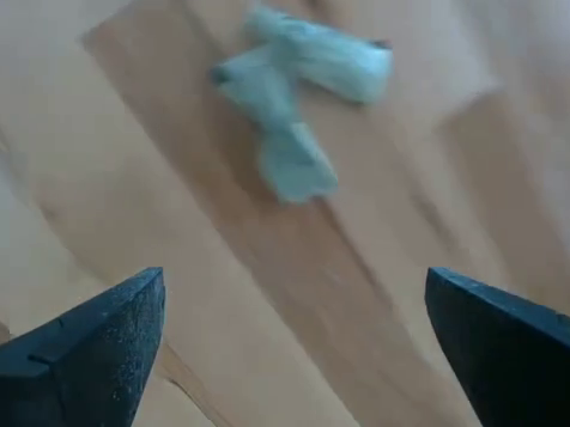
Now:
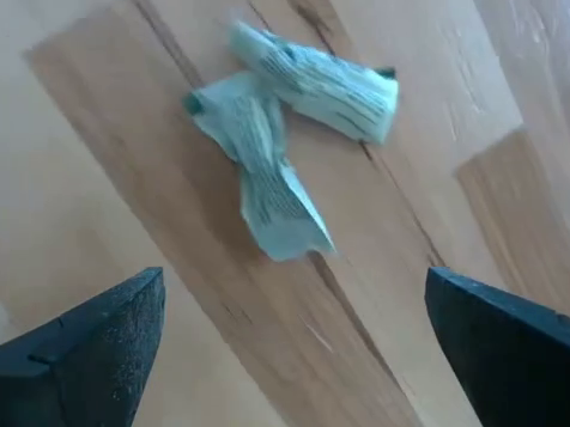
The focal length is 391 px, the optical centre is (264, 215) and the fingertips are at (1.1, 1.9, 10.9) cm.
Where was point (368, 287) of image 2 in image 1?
[366, 225]
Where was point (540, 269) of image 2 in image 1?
[512, 215]
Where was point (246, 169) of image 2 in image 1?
[262, 127]
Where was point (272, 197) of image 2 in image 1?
[284, 150]
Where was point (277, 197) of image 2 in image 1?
[288, 150]
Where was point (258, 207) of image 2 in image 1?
[273, 158]
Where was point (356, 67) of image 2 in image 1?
[353, 39]
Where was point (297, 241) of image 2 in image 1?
[306, 186]
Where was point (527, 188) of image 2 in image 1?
[499, 142]
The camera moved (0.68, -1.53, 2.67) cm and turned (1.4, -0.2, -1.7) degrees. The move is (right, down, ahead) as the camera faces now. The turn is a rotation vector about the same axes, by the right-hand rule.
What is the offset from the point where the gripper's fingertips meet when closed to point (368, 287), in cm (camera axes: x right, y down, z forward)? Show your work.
Same point in image 1: (366, 225)
Lens distortion: small
Corrected for the turn = (366, 225) rotated by (-1.4, 0.2, 1.7) degrees = (367, 238)
Shift in y = 238 - 287 = -49 px
Pixels from centre = 238 - 215 = 23 px
Depth = (focal length · move down - pixels from centre · move ahead) / shift = (391 · (-1.53) - 23 · 2.67) / (-49) = (-598.23 - 61.41) / (-49) = -659.64 / (-49) = 13.5 cm
Right of the camera = (x - centre x) · depth / focal length = (368 - 264) · 13.5 / 391 = 3.6 cm
Down from the camera = (y - centre y) · depth / focal length = (287 - 215) · 13.5 / 391 = 2.5 cm
From the fingertips = (right, down, depth) - fingertips = (3.6, 2.5, 13.5) - (1.1, 1.9, 10.9) = (2.5, 0.6, 2.6) cm
Would closing now pinch that exact spot? no
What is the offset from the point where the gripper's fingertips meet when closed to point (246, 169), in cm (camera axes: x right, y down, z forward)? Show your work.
Same point in image 1: (262, 127)
Lens distortion: small
Corrected for the turn = (262, 127) rotated by (-1.4, 0.2, 1.7) degrees = (266, 137)
Shift in y = 137 - 169 = -32 px
Pixels from centre = 137 - 215 = -78 px
Depth = (focal length · move down - pixels from centre · move ahead) / shift = (391 · (-1.53) - (-78) · 2.67) / (-32) = (-598.23 - (-208.26)) / (-32) = -389.97 / (-32) = 12.2 cm
Right of the camera = (x - centre x) · depth / focal length = (246 - 264) · 12.2 / 391 = -0.6 cm
Down from the camera = (y - centre y) · depth / focal length = (169 - 215) · 12.2 / 391 = -1.4 cm
From the fingertips = (right, down, depth) - fingertips = (-0.6, -1.4, 12.2) - (1.1, 1.9, 10.9) = (-1.7, -3.3, 1.3) cm
Would closing now pinch that exact spot? no
